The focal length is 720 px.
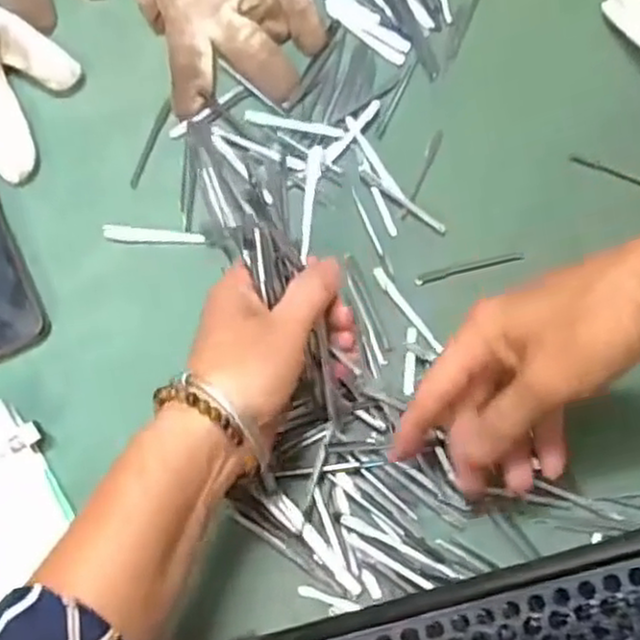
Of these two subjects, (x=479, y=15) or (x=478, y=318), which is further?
(x=479, y=15)

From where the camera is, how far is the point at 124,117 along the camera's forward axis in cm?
49.5

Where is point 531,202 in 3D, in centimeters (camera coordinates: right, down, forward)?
(13.5, -7.4, 46.9)

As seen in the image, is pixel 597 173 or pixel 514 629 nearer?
pixel 514 629

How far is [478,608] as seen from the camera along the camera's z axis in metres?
0.316

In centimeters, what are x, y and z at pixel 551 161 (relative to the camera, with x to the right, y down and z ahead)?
(15.0, -10.2, 48.0)

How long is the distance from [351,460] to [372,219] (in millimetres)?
154

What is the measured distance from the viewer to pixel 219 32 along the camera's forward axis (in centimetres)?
50.6

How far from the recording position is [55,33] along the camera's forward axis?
51.7 cm

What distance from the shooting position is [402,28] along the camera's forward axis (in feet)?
1.680

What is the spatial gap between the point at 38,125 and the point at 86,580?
0.341m

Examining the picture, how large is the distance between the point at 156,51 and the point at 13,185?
5.30 inches

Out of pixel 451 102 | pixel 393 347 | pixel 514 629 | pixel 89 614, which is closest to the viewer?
pixel 89 614

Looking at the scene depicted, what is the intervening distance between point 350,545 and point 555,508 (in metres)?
0.116

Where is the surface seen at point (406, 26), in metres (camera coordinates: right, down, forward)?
(0.059, -0.200, 0.512)

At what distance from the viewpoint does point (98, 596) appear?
0.843 feet

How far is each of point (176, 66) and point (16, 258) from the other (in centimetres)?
16.9

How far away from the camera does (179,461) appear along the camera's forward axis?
0.295 metres

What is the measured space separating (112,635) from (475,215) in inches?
12.78

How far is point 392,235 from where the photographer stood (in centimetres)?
46.0

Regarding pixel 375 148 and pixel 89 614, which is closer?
pixel 89 614

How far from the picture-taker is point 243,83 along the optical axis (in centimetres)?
49.8

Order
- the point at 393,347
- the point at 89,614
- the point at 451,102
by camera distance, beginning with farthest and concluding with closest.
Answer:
the point at 451,102 → the point at 393,347 → the point at 89,614
